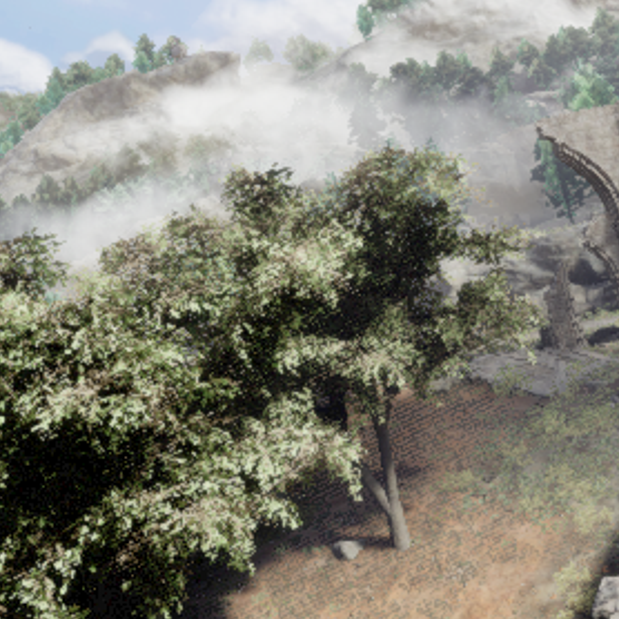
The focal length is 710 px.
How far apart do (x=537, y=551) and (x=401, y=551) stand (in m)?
3.48

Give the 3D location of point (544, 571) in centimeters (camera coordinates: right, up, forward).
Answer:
(521, -546, 1691)

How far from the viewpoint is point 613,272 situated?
29464 mm

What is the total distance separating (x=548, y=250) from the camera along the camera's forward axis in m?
45.7

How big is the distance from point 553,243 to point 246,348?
3678 centimetres

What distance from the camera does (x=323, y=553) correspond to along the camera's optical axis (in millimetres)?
20610

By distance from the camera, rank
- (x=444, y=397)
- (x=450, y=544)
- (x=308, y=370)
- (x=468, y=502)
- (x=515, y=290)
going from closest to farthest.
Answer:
(x=308, y=370) < (x=450, y=544) < (x=468, y=502) < (x=444, y=397) < (x=515, y=290)

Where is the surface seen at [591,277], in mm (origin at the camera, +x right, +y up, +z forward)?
(17853, 2285, 44507)

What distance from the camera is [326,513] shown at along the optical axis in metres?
22.6

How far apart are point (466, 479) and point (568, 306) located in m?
11.5

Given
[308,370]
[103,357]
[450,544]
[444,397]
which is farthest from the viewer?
[444,397]

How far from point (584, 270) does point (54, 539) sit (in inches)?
1589

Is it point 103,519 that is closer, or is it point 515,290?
point 103,519

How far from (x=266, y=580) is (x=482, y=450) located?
24.6ft

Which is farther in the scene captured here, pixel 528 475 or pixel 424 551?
pixel 528 475

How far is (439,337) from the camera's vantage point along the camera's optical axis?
63.8 ft

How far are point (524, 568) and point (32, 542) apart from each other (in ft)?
34.9

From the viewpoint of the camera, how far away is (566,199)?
66.7 meters

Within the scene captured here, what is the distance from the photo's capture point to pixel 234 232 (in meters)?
14.8

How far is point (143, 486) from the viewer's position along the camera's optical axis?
12.8 m

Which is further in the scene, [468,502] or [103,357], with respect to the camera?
[468,502]

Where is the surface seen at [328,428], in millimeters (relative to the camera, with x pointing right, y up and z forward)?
(466, -2312, 15954)

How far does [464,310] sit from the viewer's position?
63.8 ft
